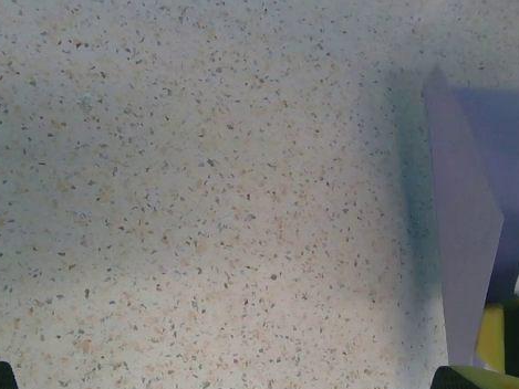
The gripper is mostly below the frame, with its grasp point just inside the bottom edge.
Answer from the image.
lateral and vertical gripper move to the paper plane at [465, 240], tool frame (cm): right: 14.0, then down: 4.5
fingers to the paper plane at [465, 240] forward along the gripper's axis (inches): 6.0
